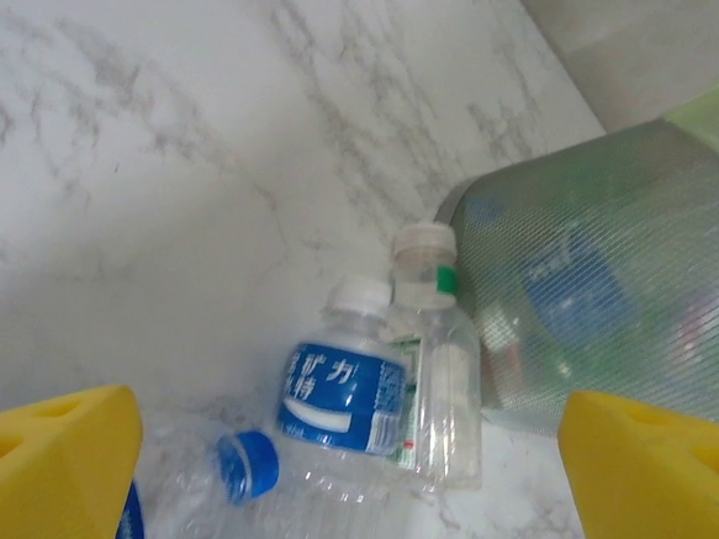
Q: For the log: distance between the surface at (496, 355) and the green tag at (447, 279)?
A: 60 millimeters
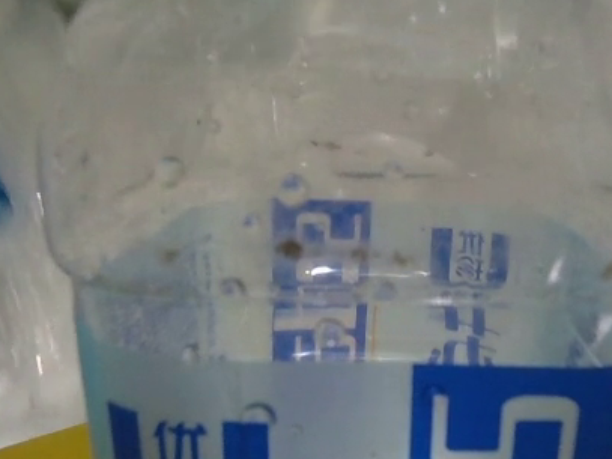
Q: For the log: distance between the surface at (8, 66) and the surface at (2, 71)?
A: 4 millimeters
